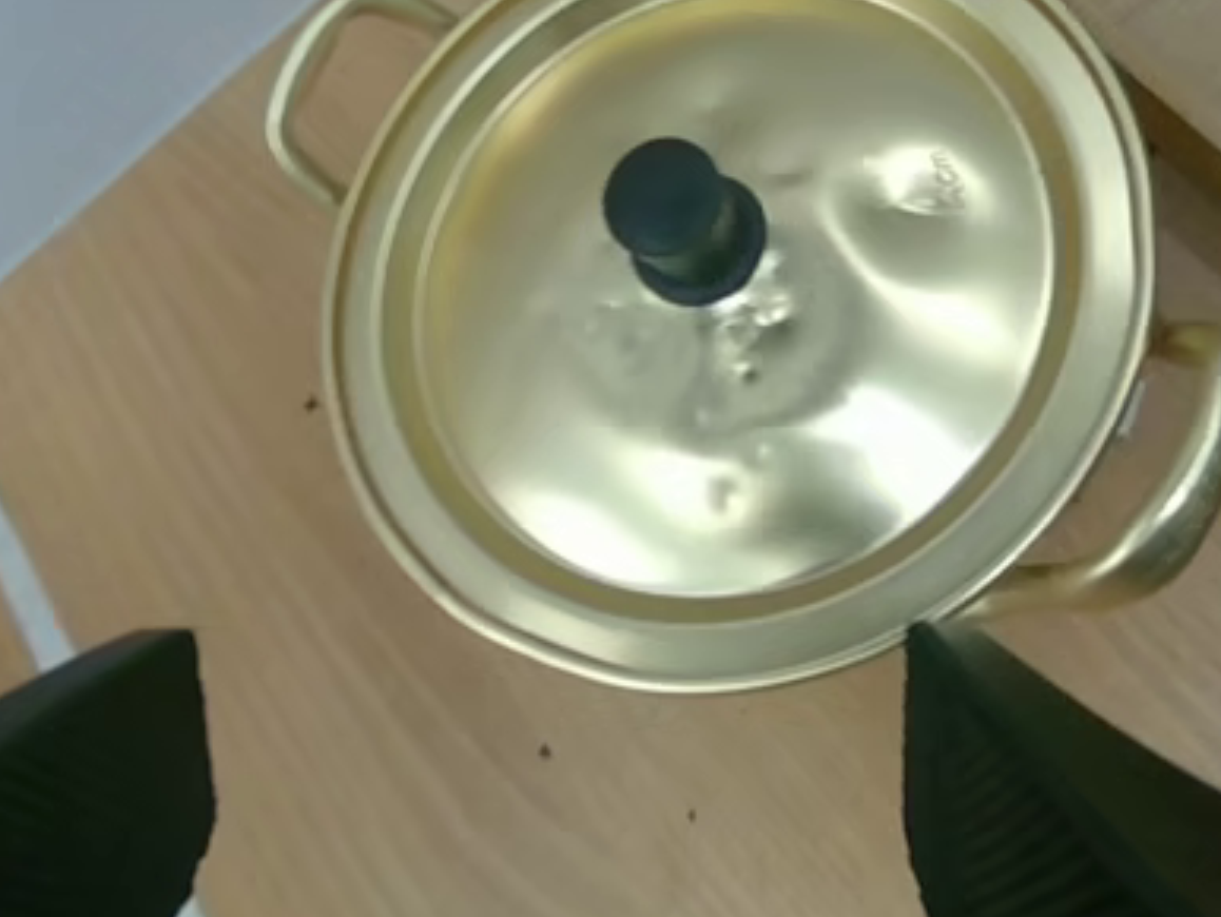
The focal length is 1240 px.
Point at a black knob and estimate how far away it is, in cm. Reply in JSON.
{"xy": [684, 216], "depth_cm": 22.0}
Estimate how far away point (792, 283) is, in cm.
23.7
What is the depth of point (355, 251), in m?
0.271
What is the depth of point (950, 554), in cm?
21.4
